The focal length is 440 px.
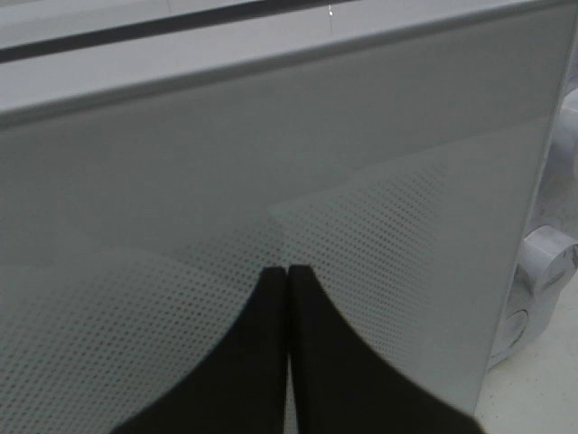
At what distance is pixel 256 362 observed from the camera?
7.6 centimetres

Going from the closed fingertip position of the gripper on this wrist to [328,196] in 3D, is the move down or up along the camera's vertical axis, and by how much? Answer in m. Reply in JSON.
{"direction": "up", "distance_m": 0.032}

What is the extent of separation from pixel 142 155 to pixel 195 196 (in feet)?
0.05

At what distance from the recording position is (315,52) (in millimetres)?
101

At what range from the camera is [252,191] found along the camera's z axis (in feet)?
0.36

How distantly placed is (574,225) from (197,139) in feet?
0.79

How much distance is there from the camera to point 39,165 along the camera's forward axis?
8.6 cm

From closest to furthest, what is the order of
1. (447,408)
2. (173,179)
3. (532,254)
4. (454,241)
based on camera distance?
(447,408) → (173,179) → (454,241) → (532,254)

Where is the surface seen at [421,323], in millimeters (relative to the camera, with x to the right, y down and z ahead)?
(50, 47, 166)

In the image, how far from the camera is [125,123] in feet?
0.29

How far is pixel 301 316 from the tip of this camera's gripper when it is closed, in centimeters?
3.0

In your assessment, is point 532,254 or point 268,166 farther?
point 532,254

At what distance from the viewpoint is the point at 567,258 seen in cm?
22.8

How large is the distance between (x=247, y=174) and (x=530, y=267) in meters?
0.18

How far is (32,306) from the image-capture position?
0.10m

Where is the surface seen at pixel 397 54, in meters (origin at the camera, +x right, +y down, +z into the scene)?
(0.027, -0.035, 0.110)

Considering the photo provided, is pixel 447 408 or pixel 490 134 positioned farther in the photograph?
pixel 490 134

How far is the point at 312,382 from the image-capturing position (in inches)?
2.72

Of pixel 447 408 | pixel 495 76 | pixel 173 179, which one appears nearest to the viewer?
pixel 447 408

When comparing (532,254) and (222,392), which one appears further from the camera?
(532,254)

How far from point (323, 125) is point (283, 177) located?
16 millimetres

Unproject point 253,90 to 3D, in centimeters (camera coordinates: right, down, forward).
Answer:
(-0.8, -2.3, 9.8)

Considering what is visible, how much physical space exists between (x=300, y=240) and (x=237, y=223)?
0.02 m

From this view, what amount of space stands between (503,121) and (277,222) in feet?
0.25

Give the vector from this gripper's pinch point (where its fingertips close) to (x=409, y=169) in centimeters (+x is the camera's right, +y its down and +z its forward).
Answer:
(3.5, -4.0, 0.8)

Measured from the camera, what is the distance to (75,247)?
0.316 ft

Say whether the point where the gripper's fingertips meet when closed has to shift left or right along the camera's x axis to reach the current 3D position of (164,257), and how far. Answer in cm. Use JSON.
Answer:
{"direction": "left", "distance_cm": 2.9}
